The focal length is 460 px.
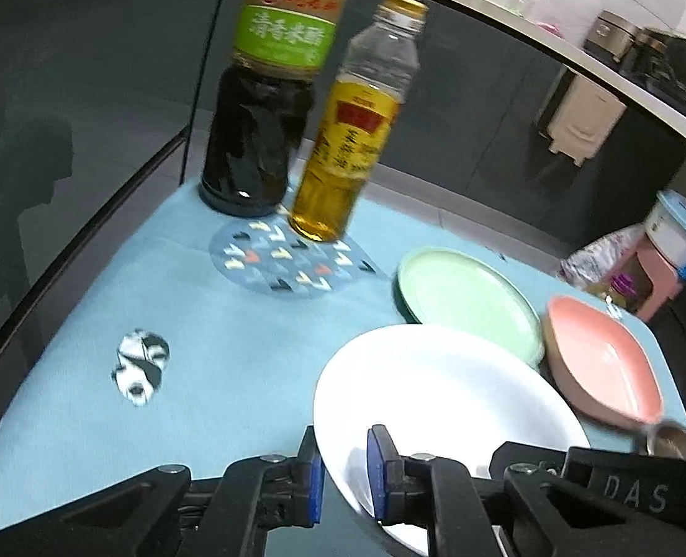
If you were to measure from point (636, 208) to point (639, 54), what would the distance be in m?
0.562

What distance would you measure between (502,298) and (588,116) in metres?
1.092

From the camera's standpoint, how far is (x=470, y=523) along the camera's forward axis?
0.071 metres

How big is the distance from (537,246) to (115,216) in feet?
4.878

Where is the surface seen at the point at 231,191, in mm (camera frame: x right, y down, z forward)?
(-88, -71, 362)

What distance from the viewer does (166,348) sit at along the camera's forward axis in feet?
0.855

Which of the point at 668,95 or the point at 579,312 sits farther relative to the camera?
the point at 668,95

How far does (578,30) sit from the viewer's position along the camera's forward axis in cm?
153.7

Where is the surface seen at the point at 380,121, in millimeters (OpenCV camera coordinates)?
(27, -113, 322)

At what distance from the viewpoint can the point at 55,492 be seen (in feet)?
0.569

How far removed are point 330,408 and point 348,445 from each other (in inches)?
0.64

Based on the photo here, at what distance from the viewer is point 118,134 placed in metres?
0.448

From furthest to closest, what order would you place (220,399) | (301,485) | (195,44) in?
(195,44) → (220,399) → (301,485)

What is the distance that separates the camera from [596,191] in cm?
143.7

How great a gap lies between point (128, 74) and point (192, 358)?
32.8cm

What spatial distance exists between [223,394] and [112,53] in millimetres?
333

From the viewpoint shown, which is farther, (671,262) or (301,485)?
(671,262)

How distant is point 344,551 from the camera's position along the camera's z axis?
0.657 ft

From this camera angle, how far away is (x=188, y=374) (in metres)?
0.252

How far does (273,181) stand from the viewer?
0.366m

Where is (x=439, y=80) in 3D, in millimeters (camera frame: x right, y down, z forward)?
(291, -610, 1313)

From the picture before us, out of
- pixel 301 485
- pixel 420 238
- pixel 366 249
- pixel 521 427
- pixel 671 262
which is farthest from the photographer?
pixel 671 262

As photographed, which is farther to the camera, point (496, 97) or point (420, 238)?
point (496, 97)
